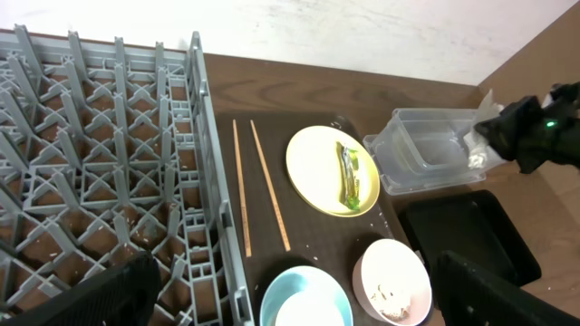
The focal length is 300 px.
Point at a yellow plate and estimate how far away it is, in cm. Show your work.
Pixel: (313, 161)
Edges: (295, 134), (369, 208)
Size in pixels = √((369 − 295)² + (208 − 134)²) = 105 px
Physical size ≈ 18.4 cm
Distance = focal length × physical size ÷ size in pixels = 300 × 18.4 ÷ 105 = 52.6 cm
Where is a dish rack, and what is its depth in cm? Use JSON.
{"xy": [113, 186], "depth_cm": 37.8}
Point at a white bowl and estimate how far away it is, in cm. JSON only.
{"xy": [390, 263], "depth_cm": 46.0}
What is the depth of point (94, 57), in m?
0.462
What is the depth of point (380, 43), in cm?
69.6
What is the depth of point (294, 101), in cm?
61.1
